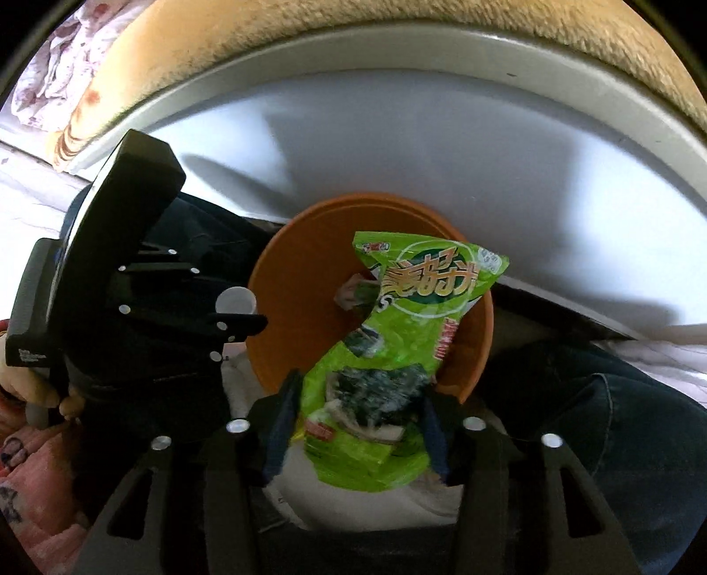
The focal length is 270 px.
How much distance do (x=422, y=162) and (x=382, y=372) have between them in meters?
0.16

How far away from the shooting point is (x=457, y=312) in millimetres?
112

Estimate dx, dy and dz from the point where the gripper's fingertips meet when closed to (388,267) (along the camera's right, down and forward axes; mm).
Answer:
(15, -56, 0)

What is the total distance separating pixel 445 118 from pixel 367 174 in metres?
0.11

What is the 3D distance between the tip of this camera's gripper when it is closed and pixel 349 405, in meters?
0.03

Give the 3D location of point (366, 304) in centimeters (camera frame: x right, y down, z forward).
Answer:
(1.5, -0.3, 41.4)

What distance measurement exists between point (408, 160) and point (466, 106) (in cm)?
7.9

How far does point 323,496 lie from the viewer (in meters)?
0.21

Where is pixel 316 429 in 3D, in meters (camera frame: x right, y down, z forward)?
(-0.016, 0.049, 0.102)

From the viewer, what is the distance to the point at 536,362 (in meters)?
0.31

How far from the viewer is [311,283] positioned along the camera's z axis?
0.36 metres

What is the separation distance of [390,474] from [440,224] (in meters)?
0.20

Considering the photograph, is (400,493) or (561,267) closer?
(400,493)

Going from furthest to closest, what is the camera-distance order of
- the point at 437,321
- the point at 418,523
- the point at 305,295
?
the point at 305,295 > the point at 418,523 > the point at 437,321

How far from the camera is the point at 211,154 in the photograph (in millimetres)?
250

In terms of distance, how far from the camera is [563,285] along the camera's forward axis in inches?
10.67

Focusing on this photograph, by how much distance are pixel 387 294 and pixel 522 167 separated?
4.95 inches

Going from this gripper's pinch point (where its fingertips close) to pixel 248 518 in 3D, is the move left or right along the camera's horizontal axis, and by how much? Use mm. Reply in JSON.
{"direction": "left", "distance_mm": 26}

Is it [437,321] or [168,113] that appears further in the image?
[168,113]

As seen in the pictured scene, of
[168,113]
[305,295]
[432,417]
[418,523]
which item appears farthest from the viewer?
[305,295]

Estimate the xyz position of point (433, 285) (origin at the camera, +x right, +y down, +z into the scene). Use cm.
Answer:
(3.5, -1.0, 12.0)

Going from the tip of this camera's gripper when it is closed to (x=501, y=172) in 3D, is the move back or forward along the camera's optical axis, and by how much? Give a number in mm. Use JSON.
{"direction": "forward", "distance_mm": 21}

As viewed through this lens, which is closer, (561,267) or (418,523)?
(418,523)

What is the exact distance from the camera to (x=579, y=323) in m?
0.34

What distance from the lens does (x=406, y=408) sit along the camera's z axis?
10.3 centimetres

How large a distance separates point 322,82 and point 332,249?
223 millimetres

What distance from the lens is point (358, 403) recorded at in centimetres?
10.4
